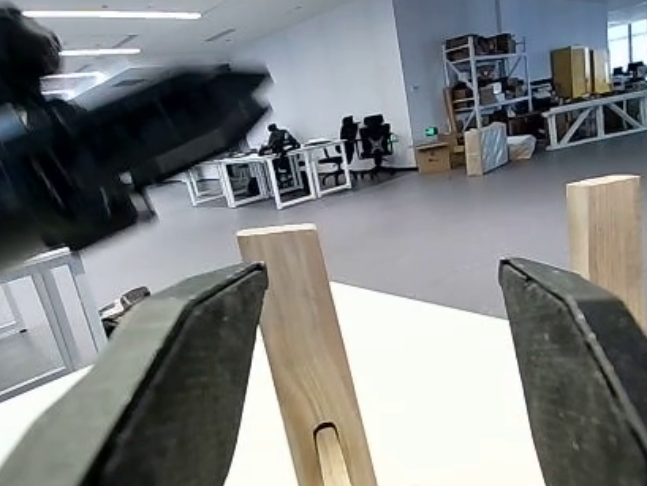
> What's the distance from my viewpoint to the point at <231, 349> (mm)? Just the number.
86
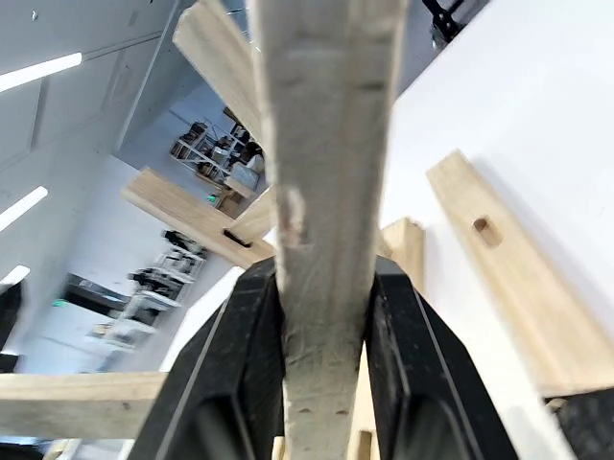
> What's the distance from my viewpoint to the point at <511, 304> (mm)? Just the number.
166
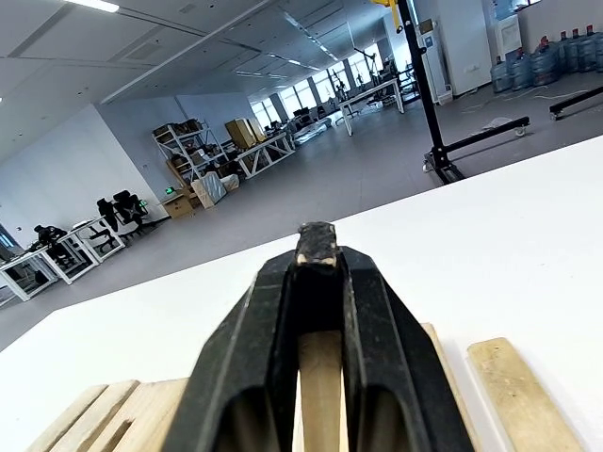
> What's the distance from my viewpoint to the point at <479, 240> (mm)? Just the number.
269
